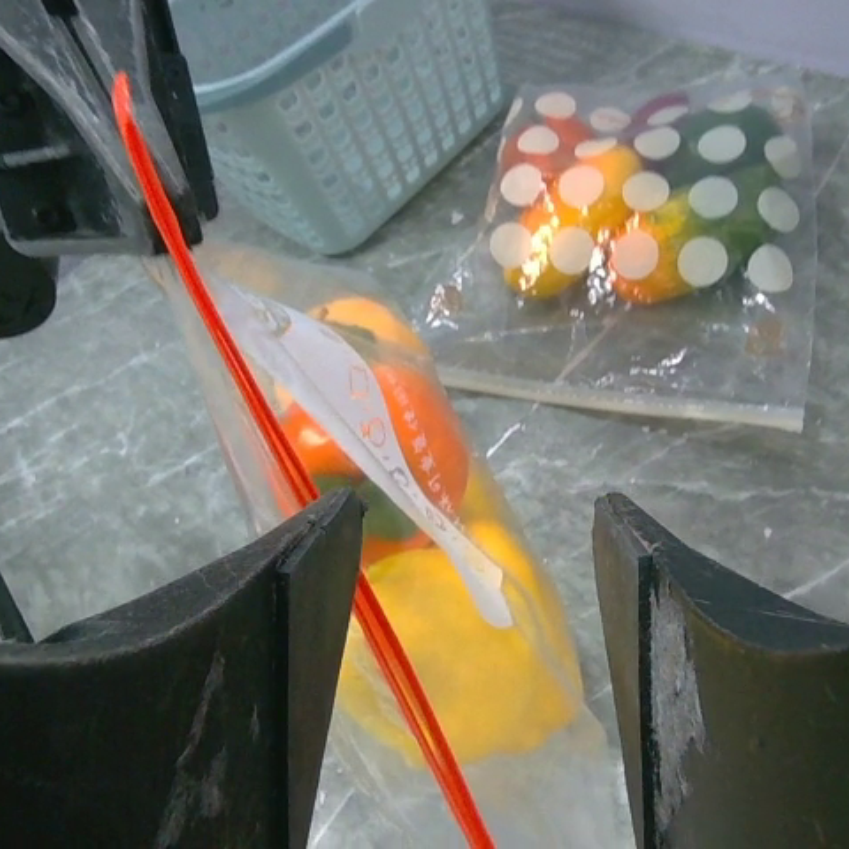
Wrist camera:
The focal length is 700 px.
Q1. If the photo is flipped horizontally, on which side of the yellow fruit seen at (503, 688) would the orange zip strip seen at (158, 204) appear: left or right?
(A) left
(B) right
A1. (B) right

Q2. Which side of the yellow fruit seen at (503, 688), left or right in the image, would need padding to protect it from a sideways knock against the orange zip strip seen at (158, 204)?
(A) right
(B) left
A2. (B) left

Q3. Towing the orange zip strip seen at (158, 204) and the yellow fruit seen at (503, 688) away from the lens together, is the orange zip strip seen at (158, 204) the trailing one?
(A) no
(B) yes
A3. (B) yes

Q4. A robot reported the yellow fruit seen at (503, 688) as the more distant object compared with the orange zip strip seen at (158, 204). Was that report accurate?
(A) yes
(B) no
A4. (A) yes

